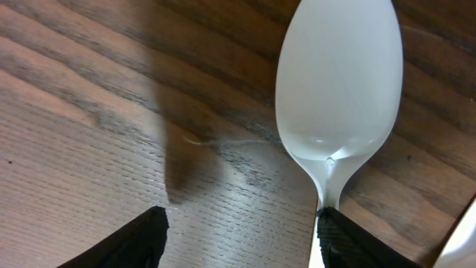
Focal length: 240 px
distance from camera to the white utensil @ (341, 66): 2.7 in.
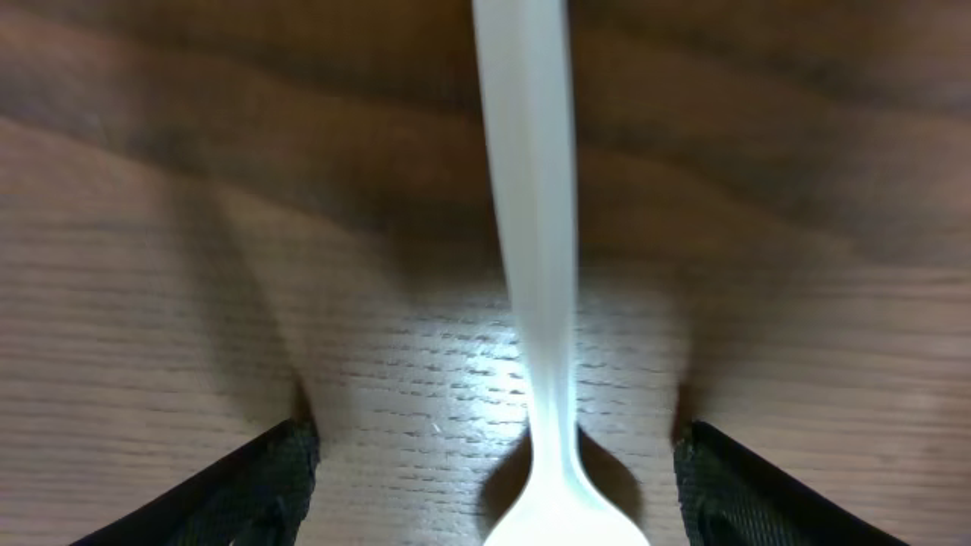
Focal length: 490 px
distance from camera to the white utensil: 3.9 in.
